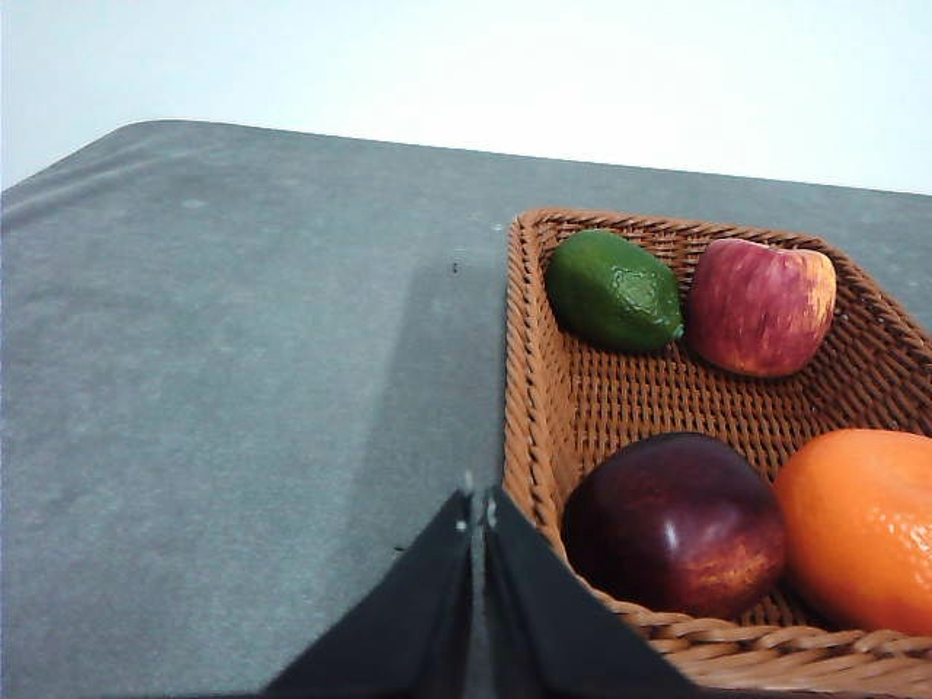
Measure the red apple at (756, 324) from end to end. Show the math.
True size: about 6.4 cm
Opposite edges: (749, 375), (768, 248)
Size in pixels = sqrt((768 - 749)^2 + (375 - 248)^2) = 128 px
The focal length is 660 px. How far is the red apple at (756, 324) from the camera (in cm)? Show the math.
Depth = focal length * true size / size in pixels = 660 * 6.4 / 128 = 33.0 cm
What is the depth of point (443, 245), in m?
0.500
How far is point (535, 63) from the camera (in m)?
0.660
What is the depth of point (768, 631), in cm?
16.6
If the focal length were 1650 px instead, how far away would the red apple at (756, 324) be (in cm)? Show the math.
Depth = focal length * true size / size in pixels = 1650 * 6.4 / 128 = 82.5 cm
